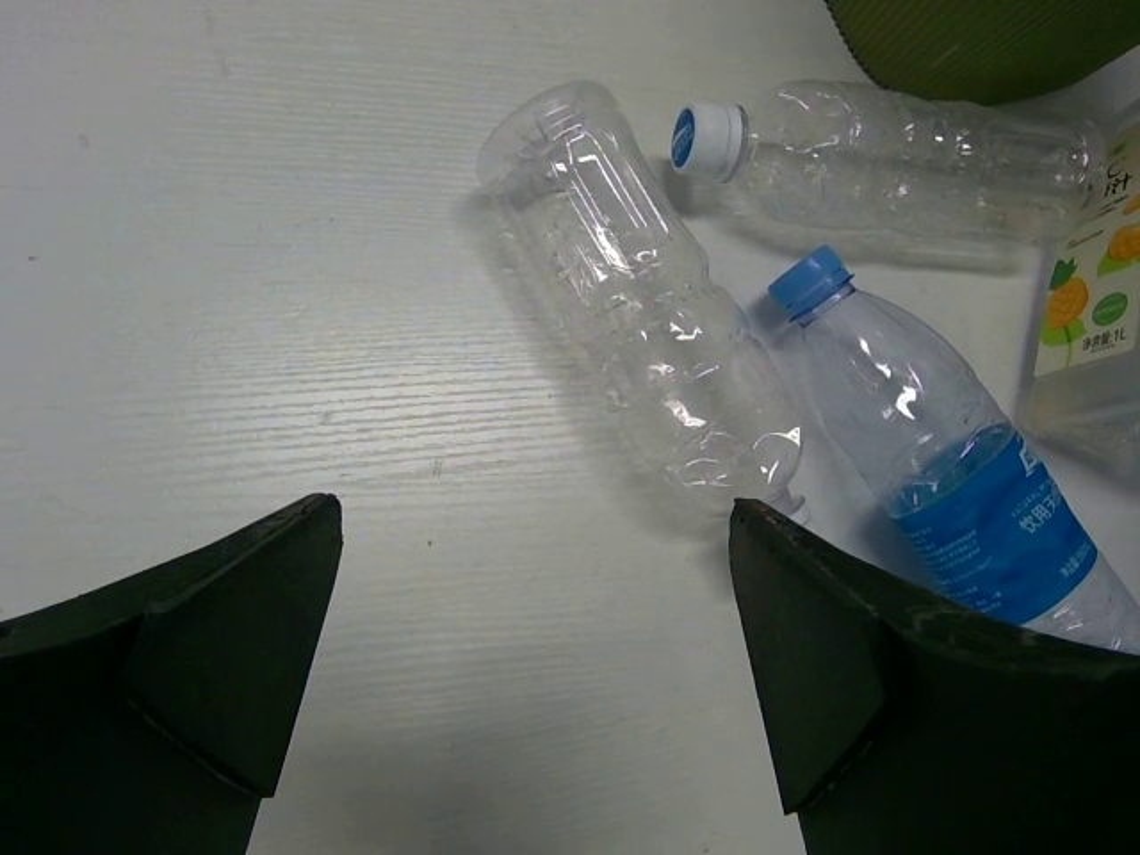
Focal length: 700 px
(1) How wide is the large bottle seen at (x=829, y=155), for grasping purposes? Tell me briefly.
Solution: The breadth of the large bottle seen at (x=829, y=155) is about 0.067 m.
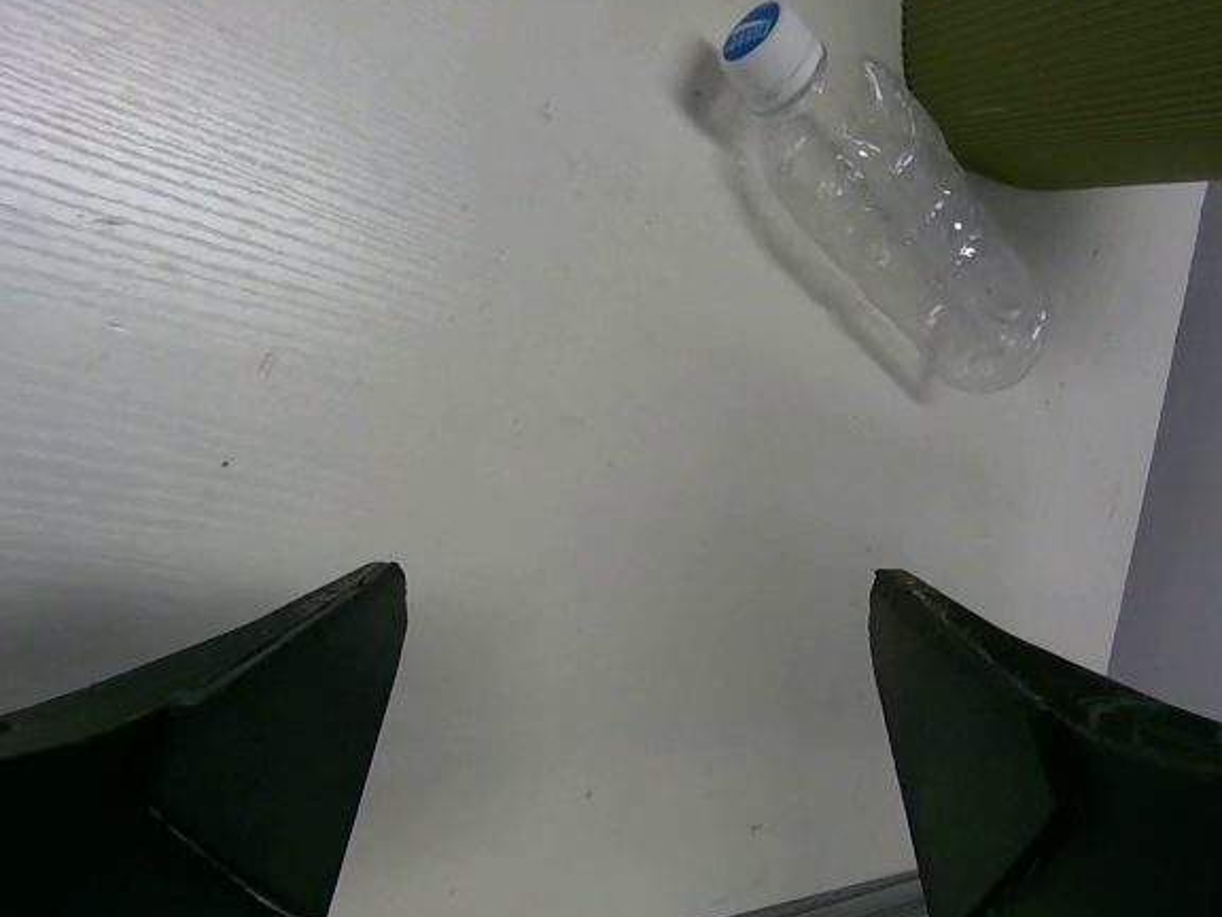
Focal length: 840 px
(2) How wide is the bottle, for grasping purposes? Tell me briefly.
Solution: The breadth of the bottle is about 0.062 m.
